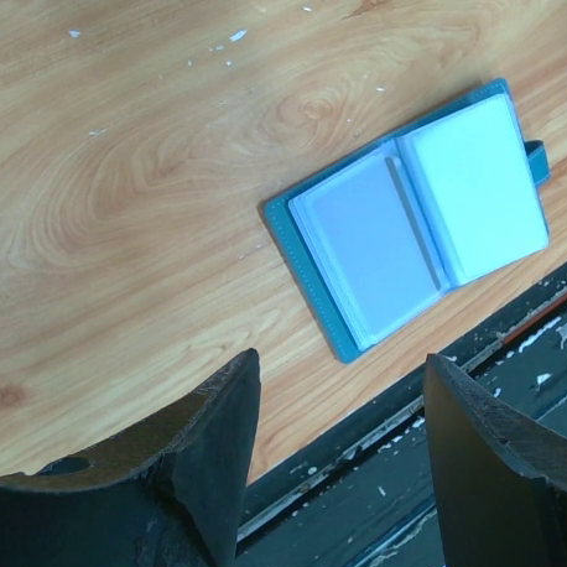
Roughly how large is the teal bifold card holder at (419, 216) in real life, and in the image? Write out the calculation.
Real size ≈ 16.0 cm
Opposite edges: (301, 285), (544, 149)
Size in the image = √((544 − 301)² + (285 − 149)²) = 278 px
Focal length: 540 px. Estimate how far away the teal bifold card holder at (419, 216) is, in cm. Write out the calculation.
Distance = focal length × real size ÷ size in the image = 540 × 16.0 ÷ 278 = 31.1 cm
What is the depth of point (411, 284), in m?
0.309
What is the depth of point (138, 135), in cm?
24.1
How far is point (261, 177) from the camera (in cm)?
27.0
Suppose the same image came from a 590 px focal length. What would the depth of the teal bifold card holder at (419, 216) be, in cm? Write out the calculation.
Distance = focal length × real size ÷ size in the image = 590 × 16.0 ÷ 278 = 34.0 cm
